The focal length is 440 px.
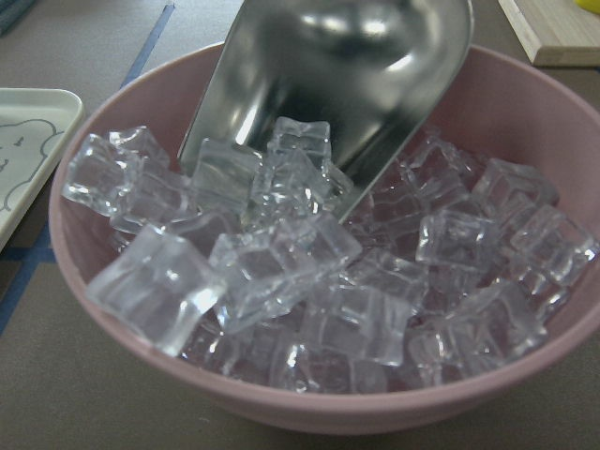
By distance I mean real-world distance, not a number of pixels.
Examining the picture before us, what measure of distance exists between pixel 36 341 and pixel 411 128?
0.686 feet

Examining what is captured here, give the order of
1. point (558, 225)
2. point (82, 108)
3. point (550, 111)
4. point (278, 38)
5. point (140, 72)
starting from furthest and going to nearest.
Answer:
point (140, 72), point (82, 108), point (278, 38), point (550, 111), point (558, 225)

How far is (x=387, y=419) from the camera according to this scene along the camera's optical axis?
0.121 m

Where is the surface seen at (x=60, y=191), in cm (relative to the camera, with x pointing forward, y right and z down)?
(15.1, -8.3, -1.2)

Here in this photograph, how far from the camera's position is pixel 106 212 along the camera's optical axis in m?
0.161

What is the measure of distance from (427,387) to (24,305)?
0.212 m

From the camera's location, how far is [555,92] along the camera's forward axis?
0.584ft

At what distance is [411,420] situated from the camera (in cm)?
12.9

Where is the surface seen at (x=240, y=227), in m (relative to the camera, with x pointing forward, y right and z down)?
(0.160, -0.022, 0.000)

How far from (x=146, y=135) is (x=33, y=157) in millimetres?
171

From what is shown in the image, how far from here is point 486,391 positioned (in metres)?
0.111

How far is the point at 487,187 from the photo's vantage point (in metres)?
0.192

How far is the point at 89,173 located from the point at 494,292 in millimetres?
152

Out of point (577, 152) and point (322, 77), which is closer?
point (577, 152)

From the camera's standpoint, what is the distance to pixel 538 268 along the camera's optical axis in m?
0.154

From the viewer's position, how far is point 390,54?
0.195 meters

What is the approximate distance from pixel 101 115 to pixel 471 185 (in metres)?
0.163

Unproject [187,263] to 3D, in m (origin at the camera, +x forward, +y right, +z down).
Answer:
(0.107, -0.028, 0.009)

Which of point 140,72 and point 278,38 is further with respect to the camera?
point 140,72

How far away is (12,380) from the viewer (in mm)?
207

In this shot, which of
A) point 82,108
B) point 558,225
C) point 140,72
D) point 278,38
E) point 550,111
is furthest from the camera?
point 140,72

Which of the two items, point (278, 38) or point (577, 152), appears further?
point (278, 38)

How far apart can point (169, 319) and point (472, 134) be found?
180 mm
